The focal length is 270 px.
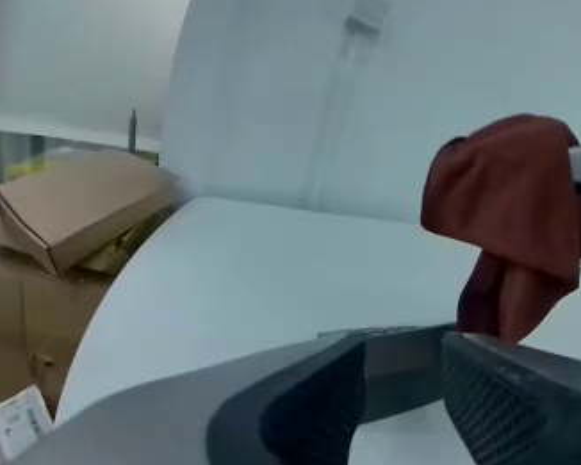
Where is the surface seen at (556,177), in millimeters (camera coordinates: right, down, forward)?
(159, -33, 108)

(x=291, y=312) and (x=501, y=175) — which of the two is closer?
(x=501, y=175)

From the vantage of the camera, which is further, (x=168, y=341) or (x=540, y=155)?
(x=168, y=341)

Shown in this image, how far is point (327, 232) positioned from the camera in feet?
1.938

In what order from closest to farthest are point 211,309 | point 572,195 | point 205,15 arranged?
point 572,195 → point 211,309 → point 205,15

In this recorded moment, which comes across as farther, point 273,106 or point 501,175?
point 273,106

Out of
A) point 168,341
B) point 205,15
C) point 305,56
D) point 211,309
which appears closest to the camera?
point 168,341

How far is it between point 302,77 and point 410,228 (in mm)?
475

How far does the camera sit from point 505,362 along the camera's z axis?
5.4 cm

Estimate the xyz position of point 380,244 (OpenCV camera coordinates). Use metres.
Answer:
(0.194, 0.030, 0.571)

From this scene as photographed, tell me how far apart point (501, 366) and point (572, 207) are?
13.8cm

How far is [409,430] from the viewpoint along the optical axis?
0.734 ft

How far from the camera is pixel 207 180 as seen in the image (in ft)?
2.084

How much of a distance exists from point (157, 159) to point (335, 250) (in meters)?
0.433

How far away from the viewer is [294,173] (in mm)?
664

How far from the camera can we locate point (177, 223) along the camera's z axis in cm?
52.1

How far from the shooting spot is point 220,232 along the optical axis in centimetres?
52.1

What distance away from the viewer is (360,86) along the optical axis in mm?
573

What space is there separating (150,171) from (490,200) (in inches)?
22.65

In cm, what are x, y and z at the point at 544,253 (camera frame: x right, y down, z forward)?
(15.3, 1.8, 11.7)

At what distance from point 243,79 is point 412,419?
0.642 m

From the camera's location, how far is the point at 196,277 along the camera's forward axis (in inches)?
15.78

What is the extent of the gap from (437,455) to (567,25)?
1.330m
